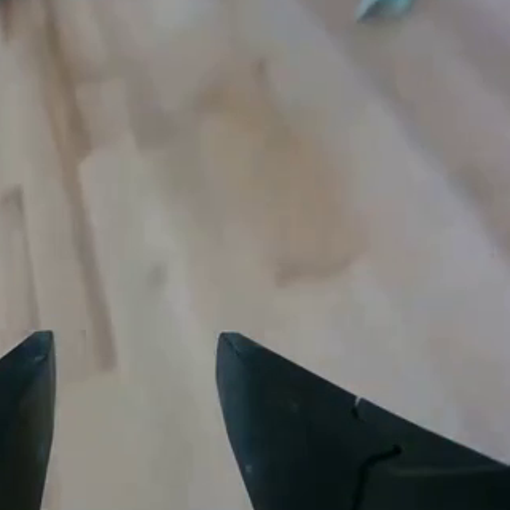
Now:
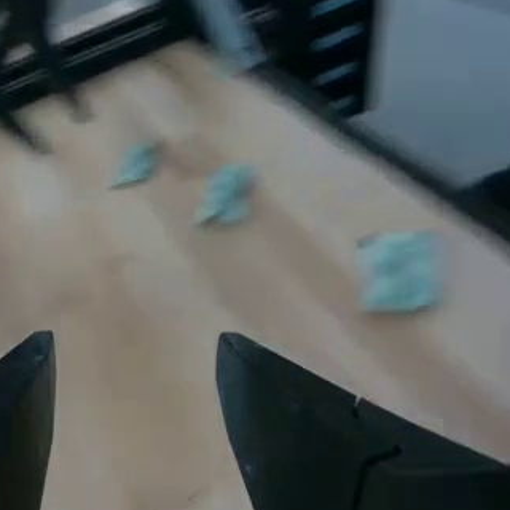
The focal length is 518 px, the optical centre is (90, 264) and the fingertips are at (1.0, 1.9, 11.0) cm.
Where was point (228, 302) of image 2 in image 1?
[391, 100]
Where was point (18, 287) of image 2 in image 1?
[159, 93]
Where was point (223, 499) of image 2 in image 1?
[371, 275]
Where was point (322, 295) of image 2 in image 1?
[500, 84]
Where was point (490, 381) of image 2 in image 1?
out of view
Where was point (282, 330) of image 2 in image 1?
[448, 130]
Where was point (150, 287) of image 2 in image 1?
[302, 87]
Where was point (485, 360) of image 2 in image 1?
out of view
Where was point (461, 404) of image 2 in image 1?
out of view
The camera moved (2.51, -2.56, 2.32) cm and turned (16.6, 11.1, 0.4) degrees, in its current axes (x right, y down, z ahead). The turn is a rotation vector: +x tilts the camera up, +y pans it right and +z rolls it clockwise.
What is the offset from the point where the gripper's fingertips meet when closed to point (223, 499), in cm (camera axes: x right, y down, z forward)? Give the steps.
Match in image 1: (371, 275)
Lens distortion: small
Without the rotation = (371, 275) rotated by (-16.6, -11.1, -0.4) degrees = (262, 422)
Disparity in y = 422 − 499 = -77 px
Pixels from centre = 422 − 264 = 158 px
Depth = (focal length × move down − pixels from centre × move ahead) ÷ disparity = (518 × (-2.56) − 158 × 2.32) ÷ (-77) = (-1326.08 − 366.56) ÷ (-77) = -1692.64 ÷ (-77) = 22.0 cm
Right of the camera = (x − centre x) × depth ÷ focal length = (223 − 90) × 22.0 ÷ 518 = 5.6 cm
Down from the camera = (y − centre y) × depth ÷ focal length = (499 − 264) × 22.0 ÷ 518 = 10.0 cm
From the fingertips = (right, down, depth) − fingertips = (5.6, 10.0, 22.0) − (1.0, 1.9, 11.0) = (4.6, 8.1, 11.0) cm
Would the fingertips close on that exact spot? no
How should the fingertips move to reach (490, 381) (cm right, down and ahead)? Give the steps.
Match in image 1: out of view, so can't triangulate
Depth by eye ≈ 22.0 cm
Right of the camera ≈ 17.2 cm
Down from the camera ≈ 5.1 cm
From the fingertips = (right, down, depth) − fingertips = (17.2, 5.1, 22.0) − (1.0, 1.9, 11.0) = (16.2, 3.2, 11.0) cm
Would the fingertips close on that exact spot? no
